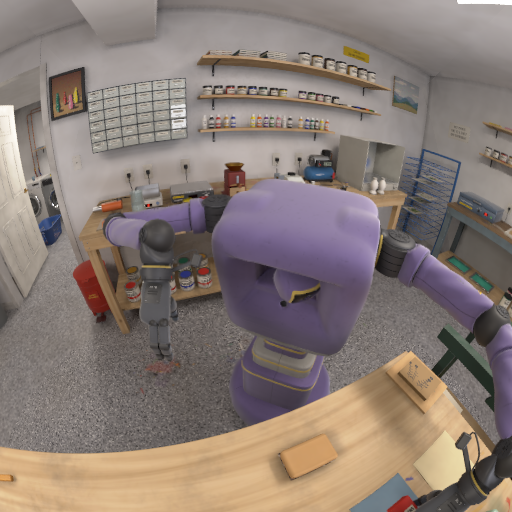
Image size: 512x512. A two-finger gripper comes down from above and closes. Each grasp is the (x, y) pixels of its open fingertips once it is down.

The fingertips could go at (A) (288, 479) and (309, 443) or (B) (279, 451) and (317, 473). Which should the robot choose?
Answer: B

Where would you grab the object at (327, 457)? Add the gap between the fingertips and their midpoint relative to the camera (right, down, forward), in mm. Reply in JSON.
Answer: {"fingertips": [[298, 440], [316, 474]], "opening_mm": 85, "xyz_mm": [101, 396, 362]}

